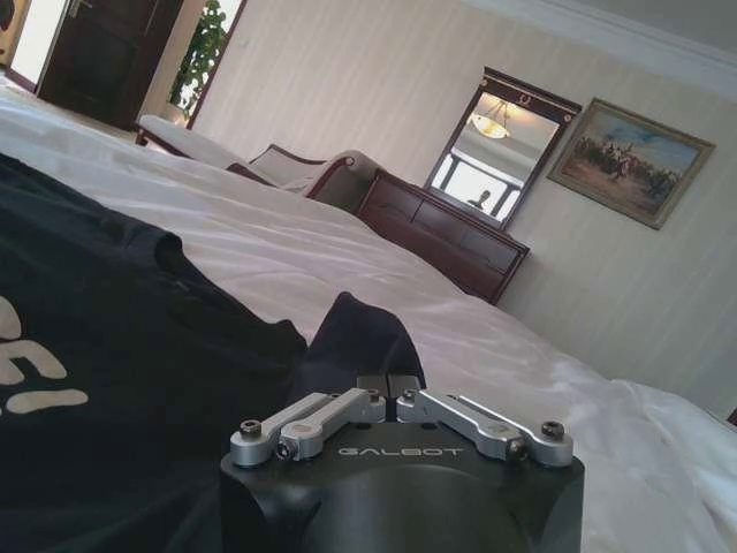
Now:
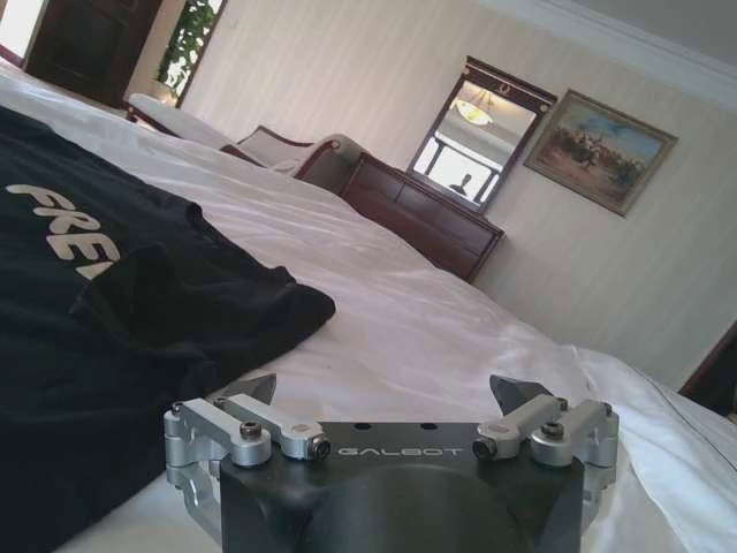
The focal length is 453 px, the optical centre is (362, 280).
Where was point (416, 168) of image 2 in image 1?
[433, 185]
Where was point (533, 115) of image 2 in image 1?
[556, 126]
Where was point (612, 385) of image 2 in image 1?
[693, 439]
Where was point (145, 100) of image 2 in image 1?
[155, 122]
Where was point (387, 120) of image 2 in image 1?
[402, 135]
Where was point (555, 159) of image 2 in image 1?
[581, 171]
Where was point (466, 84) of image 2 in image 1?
[484, 96]
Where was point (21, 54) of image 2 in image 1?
[35, 81]
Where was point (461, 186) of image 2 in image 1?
[479, 202]
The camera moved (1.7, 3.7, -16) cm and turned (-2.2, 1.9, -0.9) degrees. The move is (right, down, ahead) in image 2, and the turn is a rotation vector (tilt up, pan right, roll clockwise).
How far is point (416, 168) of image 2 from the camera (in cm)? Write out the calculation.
Match in image 1: (433, 185)
Lens distortion: small
Without the rotation = (433, 185) rotated by (2.2, -1.9, 0.9) degrees = (420, 168)
Parallax in x = 420 - 416 = 4 px, too small to triangulate
Estimated depth ~ 359.4 cm
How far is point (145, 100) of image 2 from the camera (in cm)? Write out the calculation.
Match in image 1: (155, 122)
Lens distortion: small
Without the rotation = (155, 122) rotated by (2.2, -1.9, 0.9) degrees = (136, 96)
Parallax in x = 136 - 145 = -9 px, too small to triangulate
Estimated depth ~ 354.7 cm
